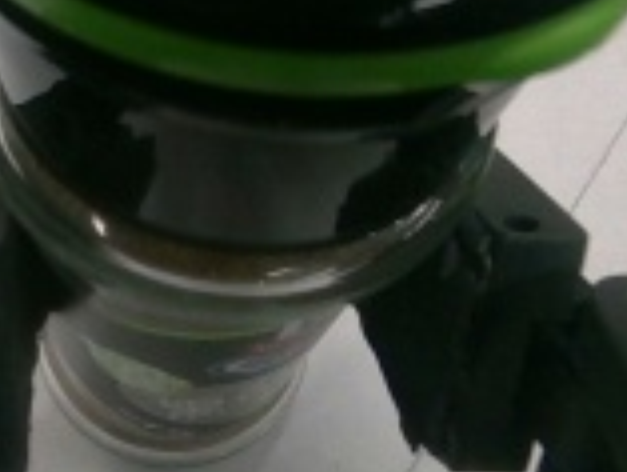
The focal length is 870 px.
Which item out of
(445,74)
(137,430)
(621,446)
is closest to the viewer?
(445,74)

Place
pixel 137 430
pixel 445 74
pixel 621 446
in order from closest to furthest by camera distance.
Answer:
pixel 445 74
pixel 621 446
pixel 137 430

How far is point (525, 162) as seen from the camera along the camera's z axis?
167 mm

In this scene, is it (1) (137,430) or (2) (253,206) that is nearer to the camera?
(2) (253,206)

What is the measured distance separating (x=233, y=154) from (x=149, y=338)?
3.0 cm

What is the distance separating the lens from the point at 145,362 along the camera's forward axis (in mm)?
78

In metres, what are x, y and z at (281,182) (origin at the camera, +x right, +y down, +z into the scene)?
(-0.002, -0.003, 0.048)

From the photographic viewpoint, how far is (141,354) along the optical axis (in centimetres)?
7.5

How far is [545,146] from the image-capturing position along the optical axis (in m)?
0.169

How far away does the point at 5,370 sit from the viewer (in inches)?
2.59

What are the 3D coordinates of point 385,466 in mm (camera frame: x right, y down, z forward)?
(10, 36, 138)

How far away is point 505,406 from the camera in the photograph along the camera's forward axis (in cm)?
7.4

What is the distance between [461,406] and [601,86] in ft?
0.393

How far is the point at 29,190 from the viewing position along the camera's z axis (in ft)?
0.191

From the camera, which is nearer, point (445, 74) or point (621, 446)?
point (445, 74)

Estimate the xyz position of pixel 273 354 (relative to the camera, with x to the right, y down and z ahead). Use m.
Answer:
(-0.004, 0.011, 0.081)

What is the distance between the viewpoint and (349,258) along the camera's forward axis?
0.060 metres

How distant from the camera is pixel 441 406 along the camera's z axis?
0.075m

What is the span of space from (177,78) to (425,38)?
0.033 ft

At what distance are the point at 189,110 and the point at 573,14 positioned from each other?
17 mm
